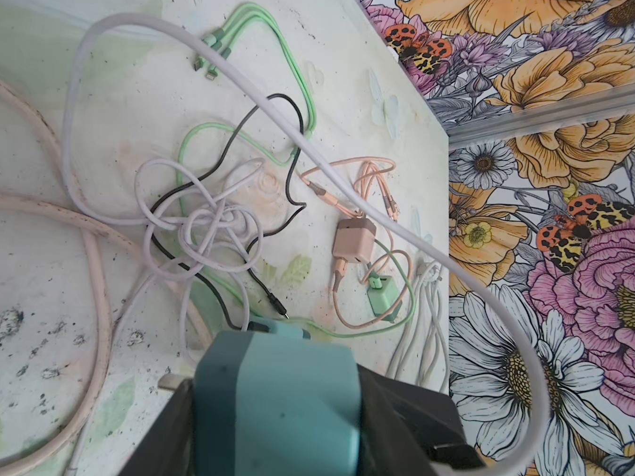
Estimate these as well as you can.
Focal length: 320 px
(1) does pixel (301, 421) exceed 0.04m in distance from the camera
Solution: Yes.
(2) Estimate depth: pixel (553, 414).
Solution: 0.676m.
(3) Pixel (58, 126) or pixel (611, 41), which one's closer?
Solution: Pixel (58, 126).
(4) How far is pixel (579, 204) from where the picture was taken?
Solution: 0.713m.
